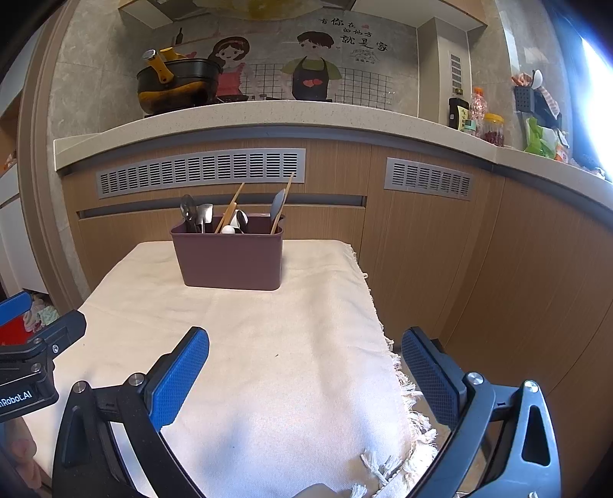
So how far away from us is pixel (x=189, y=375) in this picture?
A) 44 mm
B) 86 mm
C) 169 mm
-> B)
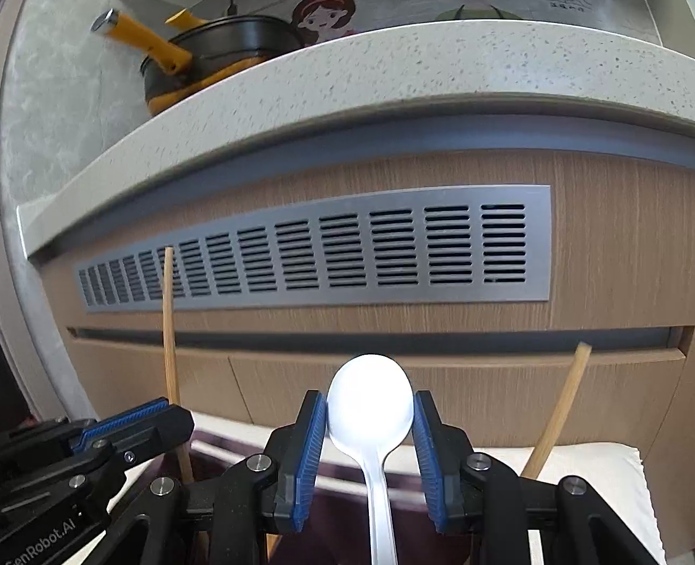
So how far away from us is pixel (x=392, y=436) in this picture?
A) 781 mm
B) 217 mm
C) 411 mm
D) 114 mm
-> D)
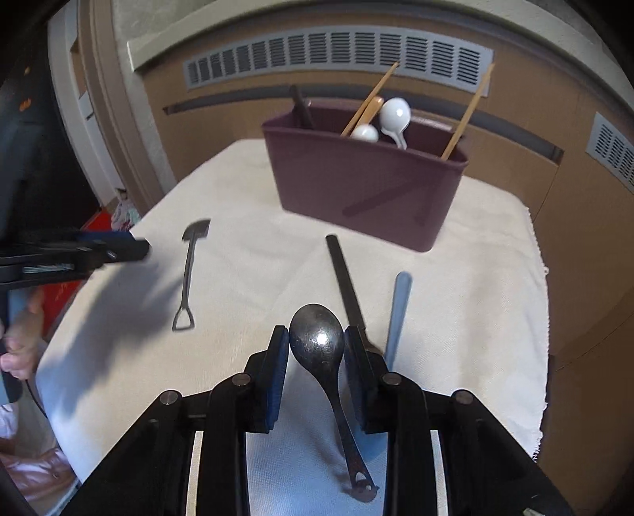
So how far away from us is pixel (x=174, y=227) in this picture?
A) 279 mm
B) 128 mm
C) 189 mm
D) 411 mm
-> A)
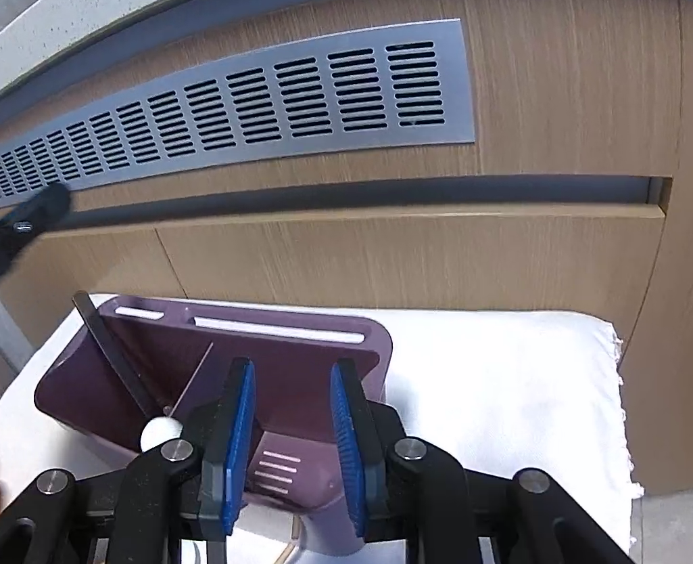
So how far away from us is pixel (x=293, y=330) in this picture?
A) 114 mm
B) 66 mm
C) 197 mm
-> C)
